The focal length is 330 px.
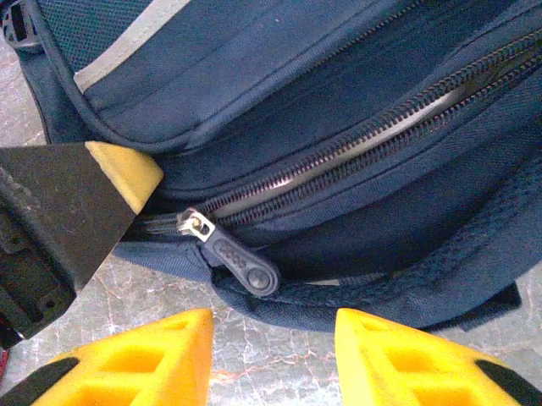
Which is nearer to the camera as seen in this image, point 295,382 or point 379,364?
point 379,364

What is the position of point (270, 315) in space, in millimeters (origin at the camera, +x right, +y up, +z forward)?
(-2, -49, 140)

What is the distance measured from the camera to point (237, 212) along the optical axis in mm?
134

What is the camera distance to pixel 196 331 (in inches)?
2.97

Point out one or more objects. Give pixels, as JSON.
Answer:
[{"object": "zipper", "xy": [356, 152]}]

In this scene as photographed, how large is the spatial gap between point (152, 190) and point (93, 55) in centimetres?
7.1

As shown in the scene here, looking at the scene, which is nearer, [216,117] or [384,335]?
[384,335]

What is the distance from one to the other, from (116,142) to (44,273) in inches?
2.62

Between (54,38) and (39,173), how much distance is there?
86 millimetres

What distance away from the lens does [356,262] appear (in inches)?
5.69

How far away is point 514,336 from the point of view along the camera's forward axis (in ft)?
0.46

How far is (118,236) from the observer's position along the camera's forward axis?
0.455 ft

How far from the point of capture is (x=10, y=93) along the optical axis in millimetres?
291

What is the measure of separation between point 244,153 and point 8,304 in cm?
9.9

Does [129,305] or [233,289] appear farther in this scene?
[129,305]

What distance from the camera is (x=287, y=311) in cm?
13.8

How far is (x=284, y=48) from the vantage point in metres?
0.13

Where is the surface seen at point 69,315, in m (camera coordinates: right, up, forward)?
(-0.145, -0.082, 0.232)
